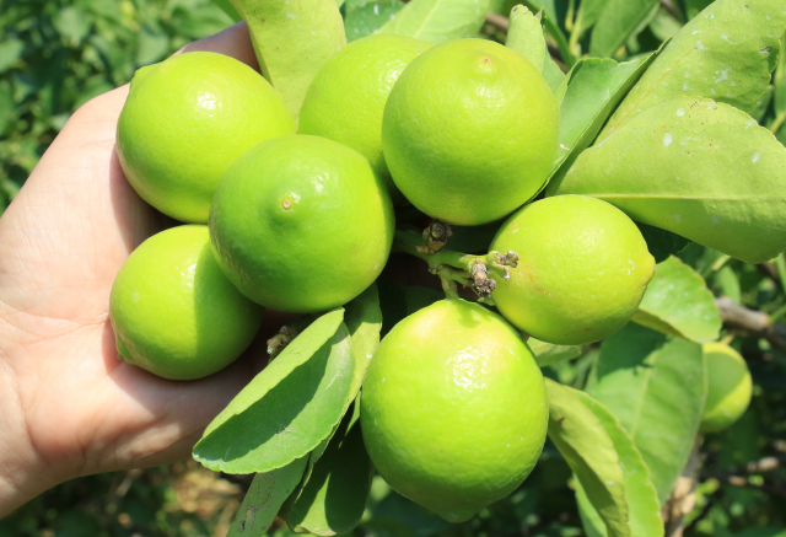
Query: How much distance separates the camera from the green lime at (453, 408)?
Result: 18.5 cm
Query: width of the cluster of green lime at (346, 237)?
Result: 12.7 cm
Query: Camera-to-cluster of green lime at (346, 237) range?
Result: 19.2 cm
